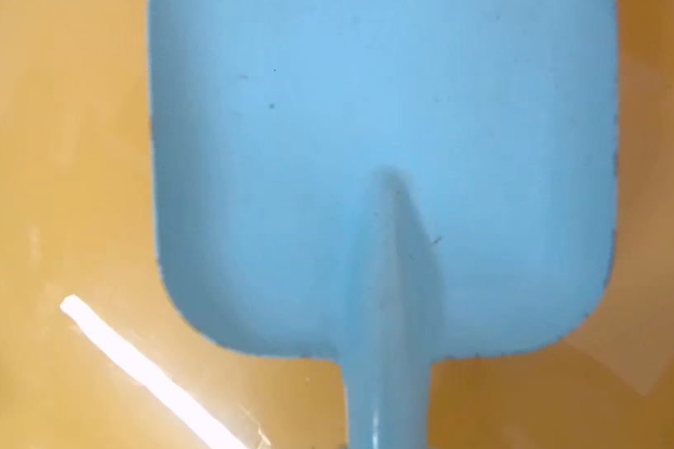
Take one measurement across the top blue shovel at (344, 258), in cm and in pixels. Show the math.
True size ~ 7.8 cm
Edge pixels: (160, 261), (611, 254)
Size in pixels = sqrt((611 - 160)**2 + (261 - 254)**2) = 451 px
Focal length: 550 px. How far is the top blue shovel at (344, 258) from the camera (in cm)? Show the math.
Depth = focal length * true size / size in pixels = 550 * 7.8 / 451 = 9.5 cm
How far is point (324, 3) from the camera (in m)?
0.091
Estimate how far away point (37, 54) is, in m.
0.112
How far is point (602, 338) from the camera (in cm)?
11.6
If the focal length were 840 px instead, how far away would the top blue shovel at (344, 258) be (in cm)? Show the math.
Depth = focal length * true size / size in pixels = 840 * 7.8 / 451 = 14.5 cm
